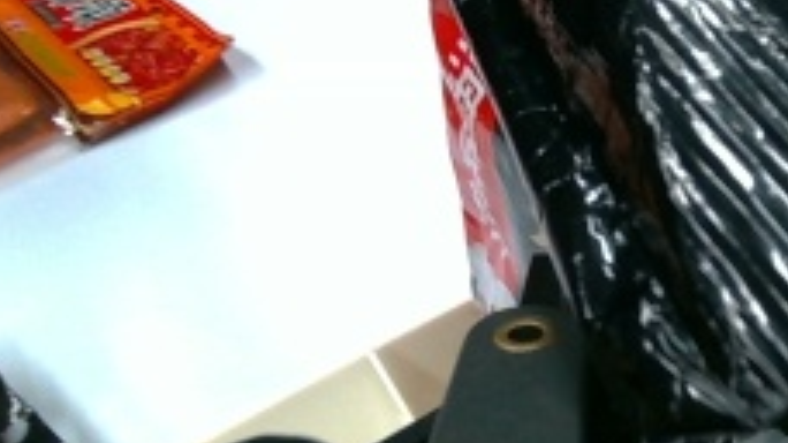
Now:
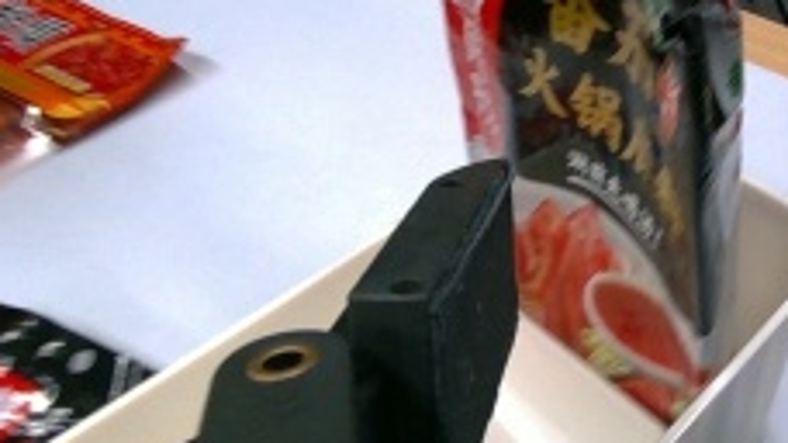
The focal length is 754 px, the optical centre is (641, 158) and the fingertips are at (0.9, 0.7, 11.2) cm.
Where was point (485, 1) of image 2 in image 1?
[479, 113]
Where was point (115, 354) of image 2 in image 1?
[58, 440]
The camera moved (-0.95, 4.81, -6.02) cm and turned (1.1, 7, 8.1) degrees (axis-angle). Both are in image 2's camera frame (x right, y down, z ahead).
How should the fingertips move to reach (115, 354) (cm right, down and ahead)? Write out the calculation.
Match in image 1: (58, 440)
Lens distortion: small
Corrected for the turn = (58, 440) rotated by (-1.1, -7, -8.1) degrees = (-57, 585)
Disparity in y = 585 - 354 = 231 px
Pixels from centre = 585 - 158 = 427 px
Depth = (focal length * move down - pixels from centre * move ahead) / disparity = (754 * 4.81 - 427 * (-6.02)) / 231 = (3626.74 - (-2570.54)) / 231 = 6197.28 / 231 = 26.8 cm
Right of the camera ~ -18.9 cm
Down from the camera ~ 7.0 cm
From the fingertips = (right, down, depth) - fingertips = (-18.9, 7.0, 26.8) - (0.9, 0.7, 11.2) = (-19.8, 6.3, 15.6) cm
Would closing now pinch that exact spot? no
